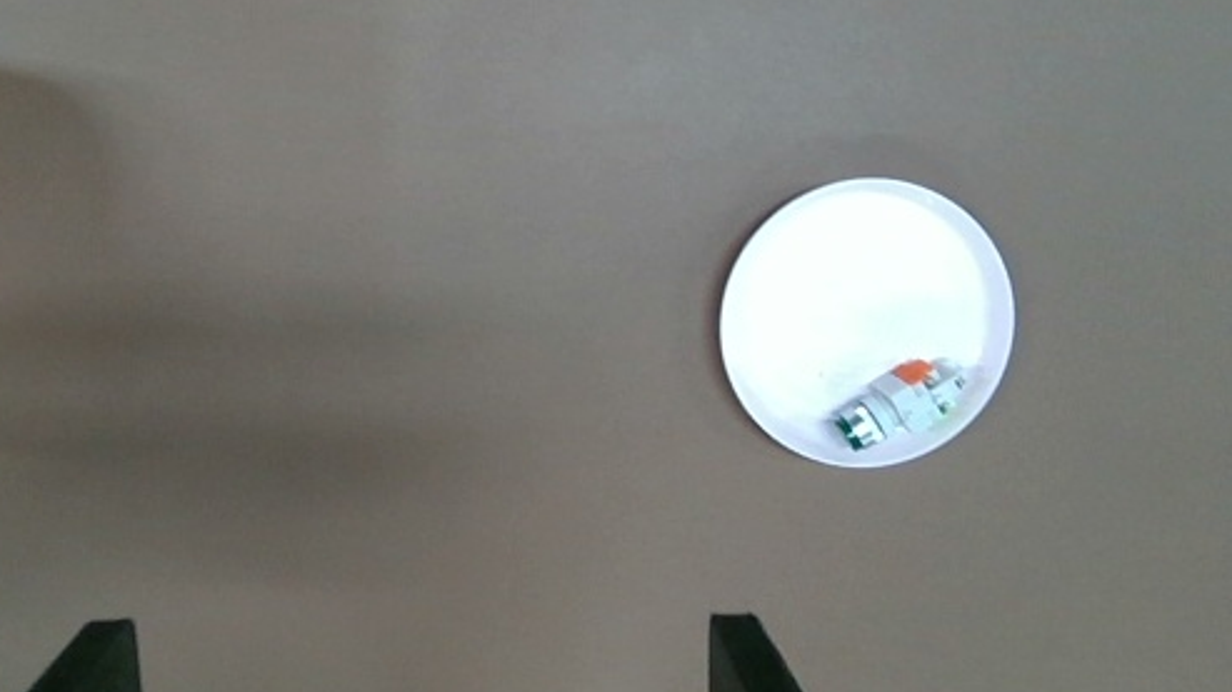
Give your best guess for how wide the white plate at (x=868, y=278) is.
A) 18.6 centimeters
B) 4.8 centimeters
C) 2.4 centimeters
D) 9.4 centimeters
A) 18.6 centimeters
